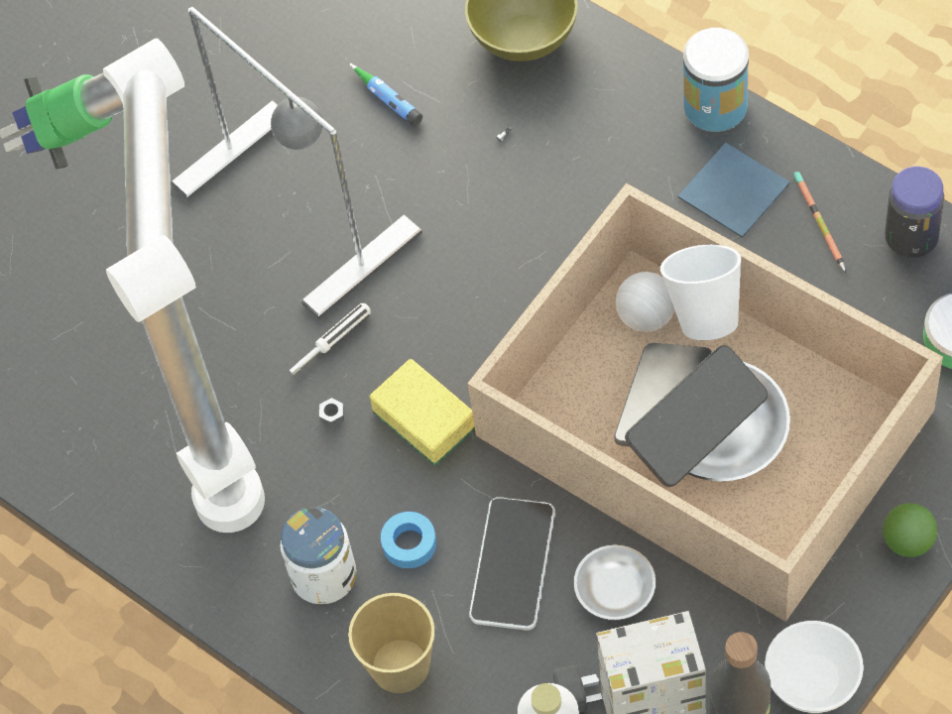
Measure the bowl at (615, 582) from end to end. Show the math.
Real size ≈ 8.5 cm
Edge pixels: (574, 582), (654, 582)
Size in the image = 654 - 574 = 80 px
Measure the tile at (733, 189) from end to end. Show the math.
Real size ≈ 9.0 cm
Edge pixels: (702, 169), (765, 209)
Size in the image = √((765 - 702)² + (209 - 169)²) = 75 px
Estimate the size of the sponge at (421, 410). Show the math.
Real size ≈ 10.5 cm
Edge pixels: (387, 381), (459, 443)
Size in the image = √((459 - 387)² + (443 - 381)²) = 95 px
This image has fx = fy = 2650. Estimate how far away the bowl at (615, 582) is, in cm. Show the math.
Distance = focal length · real size / size in the image = 2650 · 8.5 / 80 = 281.6 cm
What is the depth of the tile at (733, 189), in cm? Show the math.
Distance = focal length · real size / size in the image = 2650 · 9.0 / 75 = 318.0 cm
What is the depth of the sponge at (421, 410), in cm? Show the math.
Distance = focal length · real size / size in the image = 2650 · 10.5 / 95 = 292.9 cm
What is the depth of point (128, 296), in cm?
245.3
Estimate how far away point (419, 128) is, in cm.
312.0
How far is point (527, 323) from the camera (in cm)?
284.2
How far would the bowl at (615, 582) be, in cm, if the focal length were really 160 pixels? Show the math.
Distance = focal length · real size / size in the image = 160 · 8.5 / 80 = 17.0 cm
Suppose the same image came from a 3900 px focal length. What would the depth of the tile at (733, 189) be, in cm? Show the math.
Distance = focal length · real size / size in the image = 3900 · 9.0 / 75 = 468.0 cm
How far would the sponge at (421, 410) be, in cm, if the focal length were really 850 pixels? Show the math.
Distance = focal length · real size / size in the image = 850 · 10.5 / 95 = 93.9 cm
